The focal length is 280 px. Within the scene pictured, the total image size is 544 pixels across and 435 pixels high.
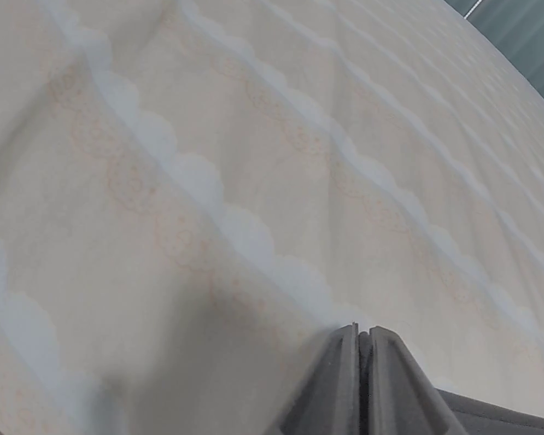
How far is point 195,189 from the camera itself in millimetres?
113

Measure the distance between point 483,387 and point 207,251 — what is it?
143 mm

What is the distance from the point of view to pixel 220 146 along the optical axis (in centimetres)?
12.5

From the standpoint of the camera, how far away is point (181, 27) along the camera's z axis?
15.4 cm

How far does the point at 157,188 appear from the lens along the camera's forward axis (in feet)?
0.356

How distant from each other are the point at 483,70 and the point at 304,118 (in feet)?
1.536

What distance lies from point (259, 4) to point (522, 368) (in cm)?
32.0

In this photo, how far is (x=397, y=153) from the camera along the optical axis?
0.162 metres

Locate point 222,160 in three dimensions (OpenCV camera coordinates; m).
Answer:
(-0.021, -0.024, 0.122)

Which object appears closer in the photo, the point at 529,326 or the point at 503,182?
the point at 529,326

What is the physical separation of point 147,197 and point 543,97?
157.7cm

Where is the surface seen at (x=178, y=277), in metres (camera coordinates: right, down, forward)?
(-0.032, 0.020, 0.097)

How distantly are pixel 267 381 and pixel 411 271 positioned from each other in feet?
0.272

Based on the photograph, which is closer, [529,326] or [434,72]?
[529,326]

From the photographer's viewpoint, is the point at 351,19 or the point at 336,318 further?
the point at 351,19

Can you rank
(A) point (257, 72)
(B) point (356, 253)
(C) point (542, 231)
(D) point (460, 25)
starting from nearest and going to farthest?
(B) point (356, 253) < (A) point (257, 72) < (C) point (542, 231) < (D) point (460, 25)

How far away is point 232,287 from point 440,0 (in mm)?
987

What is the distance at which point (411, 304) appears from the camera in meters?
0.117

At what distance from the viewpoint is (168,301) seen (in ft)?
0.305

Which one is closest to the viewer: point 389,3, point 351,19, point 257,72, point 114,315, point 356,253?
point 114,315

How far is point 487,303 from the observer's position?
0.129 meters

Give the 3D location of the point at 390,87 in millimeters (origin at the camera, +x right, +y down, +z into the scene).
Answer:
(91, -106, 200)

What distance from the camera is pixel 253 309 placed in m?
0.099
